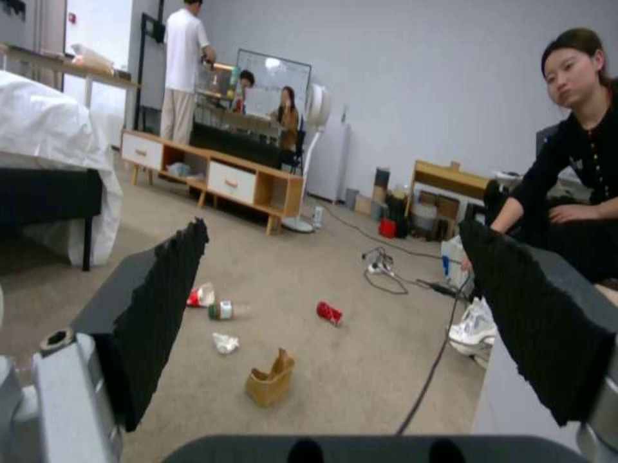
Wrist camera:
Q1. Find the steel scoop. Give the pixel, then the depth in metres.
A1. I'd need a view that shows the steel scoop, and this one doesn't.

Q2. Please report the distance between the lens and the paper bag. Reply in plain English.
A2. The camera depth at the paper bag is 0.91m.

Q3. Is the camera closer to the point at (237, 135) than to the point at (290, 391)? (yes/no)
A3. No

